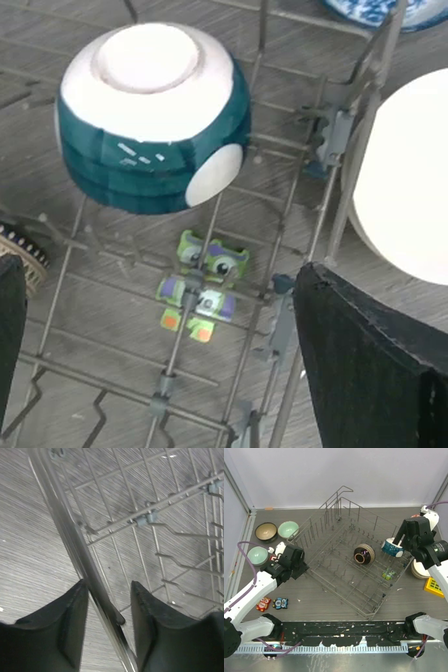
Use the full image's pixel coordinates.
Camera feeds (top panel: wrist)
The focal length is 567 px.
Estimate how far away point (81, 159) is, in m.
0.295
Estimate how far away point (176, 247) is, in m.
0.409
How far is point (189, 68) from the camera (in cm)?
27.9
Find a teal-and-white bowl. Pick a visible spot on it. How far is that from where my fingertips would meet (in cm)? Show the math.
Where the fingertips would meet: pixel (157, 274), depth ≈ 14.9 cm
Teal-and-white bowl: pixel (152, 119), depth ≈ 27.6 cm
Forward = object depth − fingertip depth = 27.6 − 14.9 = 12.7 cm
Right of the fingertips ≈ -0.5 cm
Down from the fingertips ≈ -6.0 cm
Distance = √(forward² + right² + down²) = √(12.7² + (-0.5)² + (-6.0)²) = 14.1 cm
